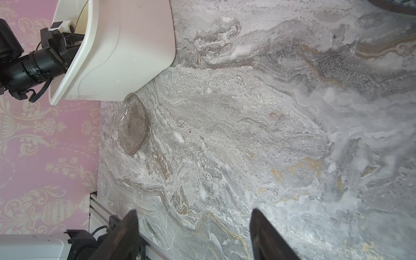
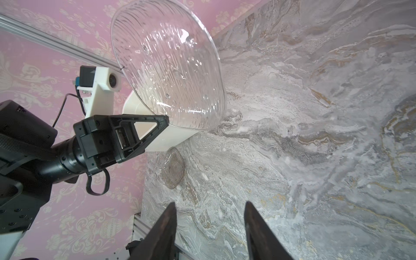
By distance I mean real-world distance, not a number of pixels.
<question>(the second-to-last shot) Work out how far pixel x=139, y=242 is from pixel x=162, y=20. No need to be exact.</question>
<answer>487 mm</answer>
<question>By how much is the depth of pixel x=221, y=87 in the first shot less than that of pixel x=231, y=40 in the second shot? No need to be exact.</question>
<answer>189 mm</answer>
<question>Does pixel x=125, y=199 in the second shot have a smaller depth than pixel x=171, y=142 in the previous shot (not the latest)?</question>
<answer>no</answer>
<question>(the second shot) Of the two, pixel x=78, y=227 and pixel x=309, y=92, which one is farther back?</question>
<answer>pixel x=78, y=227</answer>
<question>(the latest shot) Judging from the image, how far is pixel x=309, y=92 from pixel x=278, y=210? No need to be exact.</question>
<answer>249 mm</answer>
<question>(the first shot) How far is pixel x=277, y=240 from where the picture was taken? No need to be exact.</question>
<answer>78 mm</answer>
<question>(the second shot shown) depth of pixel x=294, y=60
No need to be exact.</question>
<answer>346 mm</answer>
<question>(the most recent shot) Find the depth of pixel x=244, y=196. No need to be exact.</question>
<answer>377 mm</answer>
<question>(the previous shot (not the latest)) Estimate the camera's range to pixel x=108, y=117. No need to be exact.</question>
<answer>622 mm</answer>
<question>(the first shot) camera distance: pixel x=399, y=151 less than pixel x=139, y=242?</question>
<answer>yes</answer>
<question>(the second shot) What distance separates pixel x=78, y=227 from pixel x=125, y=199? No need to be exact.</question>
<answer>190 mm</answer>
